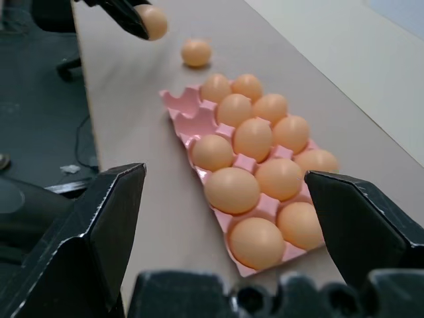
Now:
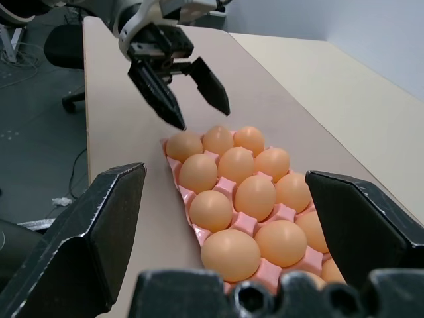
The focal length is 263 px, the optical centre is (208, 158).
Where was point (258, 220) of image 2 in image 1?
[257, 161]
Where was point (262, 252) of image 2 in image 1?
[261, 187]
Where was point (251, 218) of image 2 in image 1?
[250, 159]
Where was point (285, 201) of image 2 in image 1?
[282, 142]
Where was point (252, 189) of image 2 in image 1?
[250, 132]
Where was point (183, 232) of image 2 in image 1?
[187, 176]
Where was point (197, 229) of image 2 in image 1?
[199, 171]
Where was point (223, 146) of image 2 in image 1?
[221, 94]
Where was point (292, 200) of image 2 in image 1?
[289, 140]
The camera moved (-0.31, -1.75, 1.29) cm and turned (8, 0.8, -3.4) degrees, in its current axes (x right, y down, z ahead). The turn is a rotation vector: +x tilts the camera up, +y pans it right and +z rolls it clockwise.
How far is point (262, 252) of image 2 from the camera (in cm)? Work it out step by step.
Match in image 1: (261, 187)
Lens distortion: small
Without the rotation = (261, 187) rotated by (-8, -0.8, 3.4) degrees = (256, 228)
Shift in y = 228 − 252 = -24 px
Pixels from centre = 228 − 158 = 70 px
Depth = (focal length × move down − pixels from centre × move ahead) ÷ shift = (263 × (-1.75) − 70 × 1.29) ÷ (-24) = (-460.25 − 90.3) ÷ (-24) = -550.55 ÷ (-24) = 22.9 cm
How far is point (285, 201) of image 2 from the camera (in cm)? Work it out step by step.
Match in image 1: (282, 142)
Lens distortion: small
Without the rotation = (282, 142) rotated by (-8, -0.8, 3.4) degrees = (278, 183)
Shift in y = 183 − 201 = -18 px
Pixels from centre = 183 − 158 = 25 px
Depth = (focal length × move down − pixels from centre × move ahead) ÷ shift = (263 × (-1.75) − 25 × 1.29) ÷ (-18) = (-460.25 − 32.25) ÷ (-18) = -492.5 ÷ (-18) = 27.4 cm
